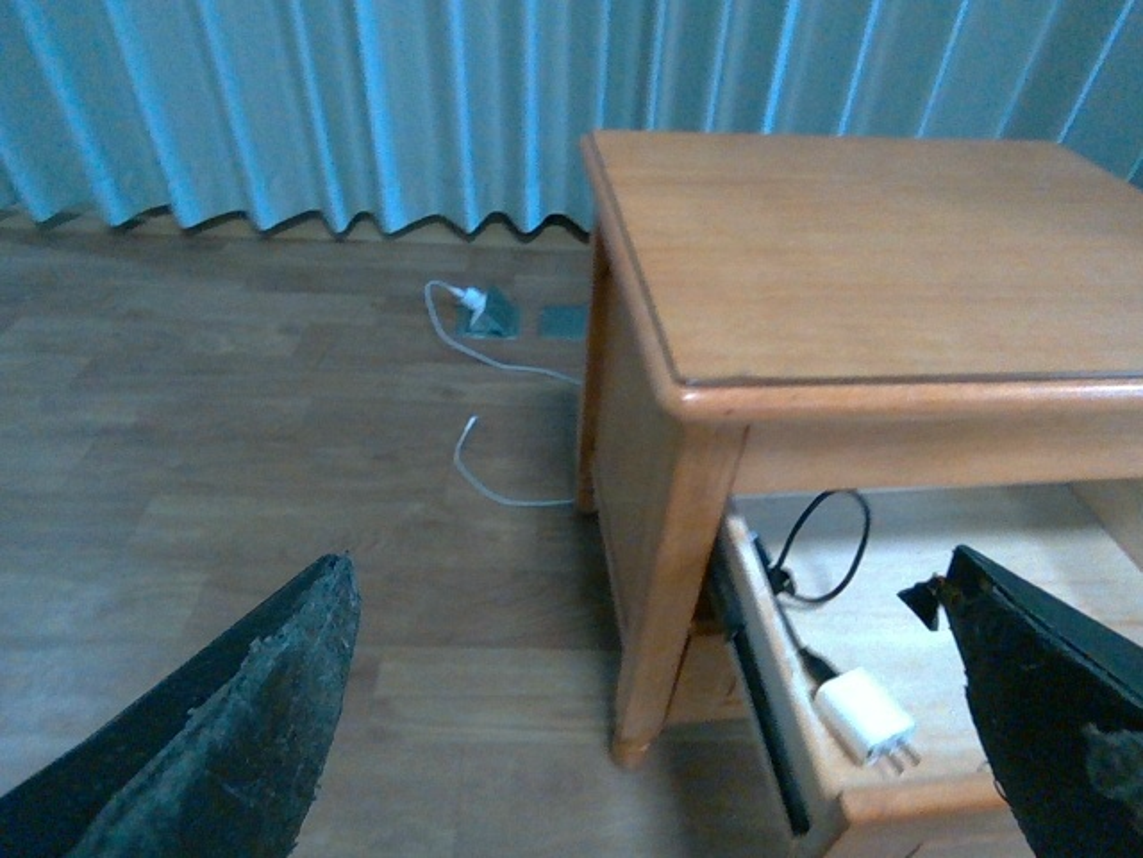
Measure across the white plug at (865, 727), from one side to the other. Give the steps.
True size ≈ 4.3 cm
Edges: (845, 747), (895, 700)
Size in pixels = √((895 - 845)² + (747 - 700)²) = 69 px
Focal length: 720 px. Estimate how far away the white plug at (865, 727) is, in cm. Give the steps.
Depth = focal length × true size / size in pixels = 720 × 4.3 / 69 = 44.9 cm
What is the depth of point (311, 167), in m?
1.507
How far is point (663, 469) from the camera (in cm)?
44.7
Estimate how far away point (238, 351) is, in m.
1.263
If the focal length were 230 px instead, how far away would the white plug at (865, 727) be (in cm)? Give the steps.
Depth = focal length × true size / size in pixels = 230 × 4.3 / 69 = 14.3 cm
